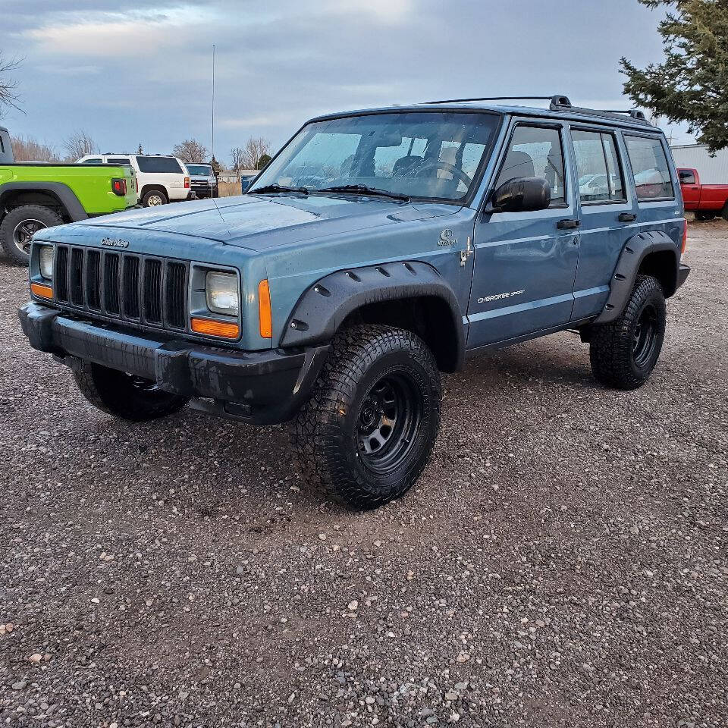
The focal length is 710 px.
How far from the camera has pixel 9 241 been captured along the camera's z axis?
10023mm

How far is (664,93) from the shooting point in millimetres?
23516

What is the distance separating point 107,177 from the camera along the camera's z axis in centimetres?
1030

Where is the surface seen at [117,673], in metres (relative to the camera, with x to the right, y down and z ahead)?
(-0.82, 1.03, 2.36)

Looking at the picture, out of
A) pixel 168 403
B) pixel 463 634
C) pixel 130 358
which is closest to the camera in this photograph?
pixel 463 634

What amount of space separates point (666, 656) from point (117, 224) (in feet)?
9.79

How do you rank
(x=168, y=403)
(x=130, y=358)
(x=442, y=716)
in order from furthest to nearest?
1. (x=168, y=403)
2. (x=130, y=358)
3. (x=442, y=716)

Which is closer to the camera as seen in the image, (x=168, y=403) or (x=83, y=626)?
(x=83, y=626)

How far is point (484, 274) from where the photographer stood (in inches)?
152

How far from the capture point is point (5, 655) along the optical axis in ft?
7.97

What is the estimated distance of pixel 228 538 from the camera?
3209 mm

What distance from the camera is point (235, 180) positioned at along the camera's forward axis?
40.3 meters

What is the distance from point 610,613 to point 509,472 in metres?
1.26

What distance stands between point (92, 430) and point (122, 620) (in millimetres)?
1982

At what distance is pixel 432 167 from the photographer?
3.91 meters

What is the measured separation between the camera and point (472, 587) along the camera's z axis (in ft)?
9.50

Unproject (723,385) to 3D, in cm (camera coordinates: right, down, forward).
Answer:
(289, 17, 569)

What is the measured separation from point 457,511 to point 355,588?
2.72ft

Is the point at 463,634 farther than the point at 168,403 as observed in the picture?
No

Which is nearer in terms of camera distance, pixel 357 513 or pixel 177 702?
pixel 177 702

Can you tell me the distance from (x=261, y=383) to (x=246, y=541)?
0.81 meters

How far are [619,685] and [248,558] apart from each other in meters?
1.53

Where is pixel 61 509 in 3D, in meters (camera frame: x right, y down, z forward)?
(-1.45, 0.70, 3.41)
